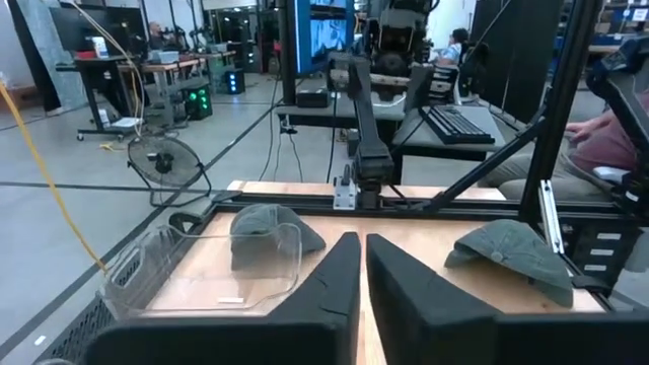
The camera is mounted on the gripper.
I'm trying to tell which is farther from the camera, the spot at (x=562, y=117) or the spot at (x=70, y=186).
The spot at (x=70, y=186)
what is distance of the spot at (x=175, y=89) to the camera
15.9 feet
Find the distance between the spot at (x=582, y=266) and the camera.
2.5 feet
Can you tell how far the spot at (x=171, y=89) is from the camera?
15.7 feet
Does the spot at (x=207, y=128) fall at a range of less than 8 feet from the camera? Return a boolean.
False
